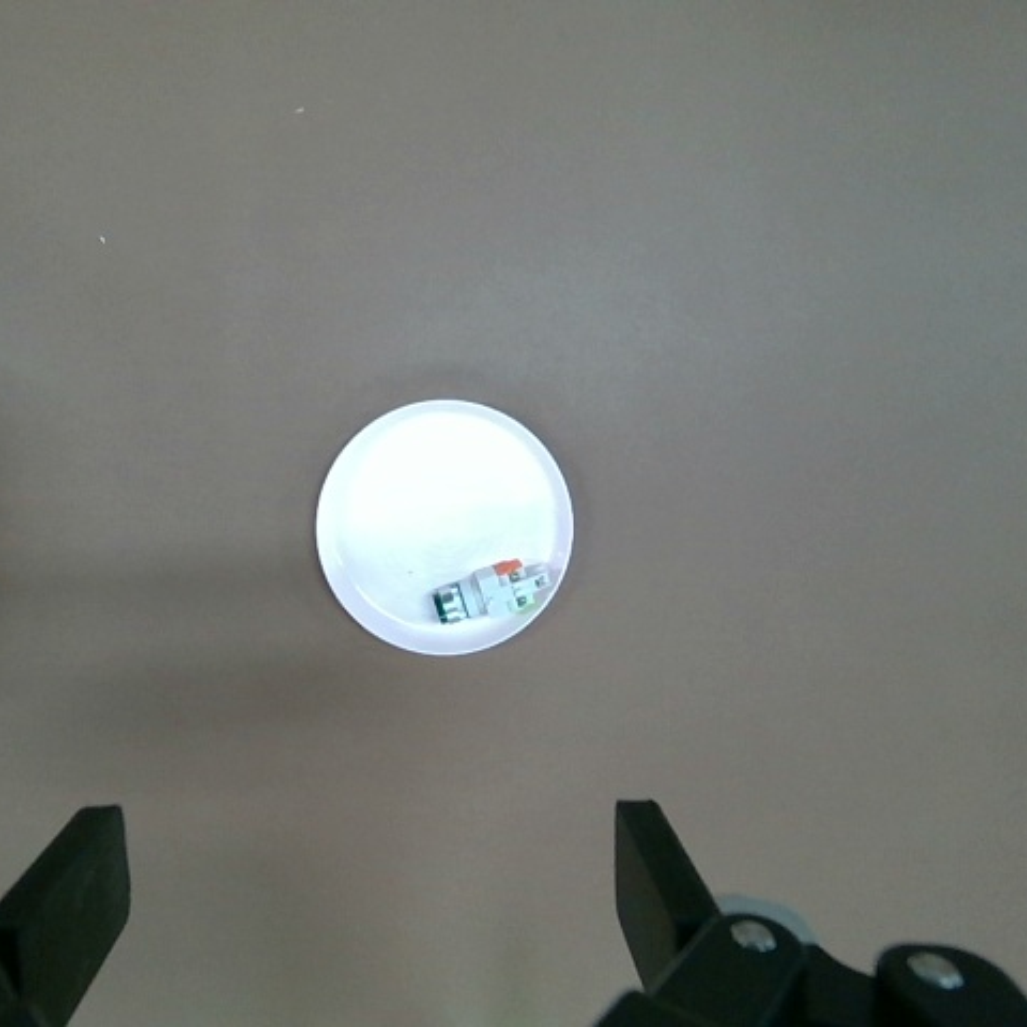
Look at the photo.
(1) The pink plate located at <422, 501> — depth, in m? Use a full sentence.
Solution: The range from the camera to the pink plate located at <422, 501> is 0.602 meters.
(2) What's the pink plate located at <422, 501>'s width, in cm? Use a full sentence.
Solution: To fit around the pink plate located at <422, 501>, the fingers should spread 18.5 centimeters.
